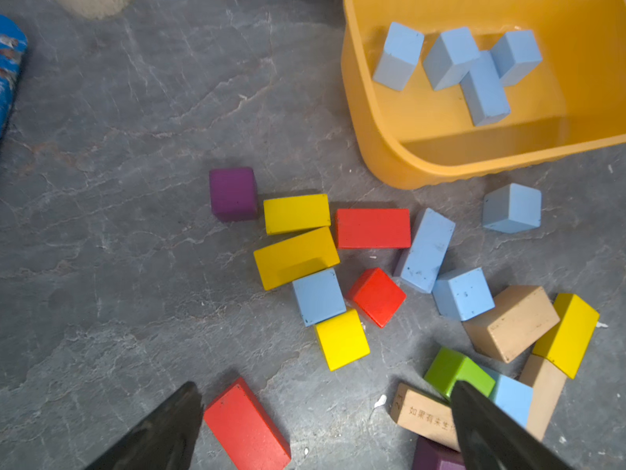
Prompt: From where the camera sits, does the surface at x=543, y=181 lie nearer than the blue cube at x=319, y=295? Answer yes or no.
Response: no

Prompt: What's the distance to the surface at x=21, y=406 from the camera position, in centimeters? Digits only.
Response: 17.7

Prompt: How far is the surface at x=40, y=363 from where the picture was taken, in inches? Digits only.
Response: 7.2

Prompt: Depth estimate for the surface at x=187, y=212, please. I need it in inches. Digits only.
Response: 8.1

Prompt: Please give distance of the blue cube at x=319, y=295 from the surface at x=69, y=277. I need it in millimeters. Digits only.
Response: 174

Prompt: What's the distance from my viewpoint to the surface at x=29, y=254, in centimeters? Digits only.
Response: 19.0

